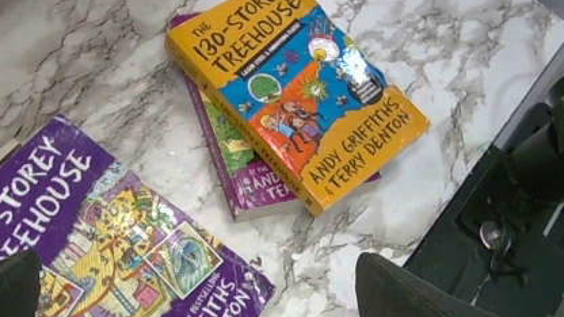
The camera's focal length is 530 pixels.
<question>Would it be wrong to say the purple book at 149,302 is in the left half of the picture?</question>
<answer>no</answer>
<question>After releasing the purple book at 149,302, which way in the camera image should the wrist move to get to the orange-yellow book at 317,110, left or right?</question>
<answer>right</answer>
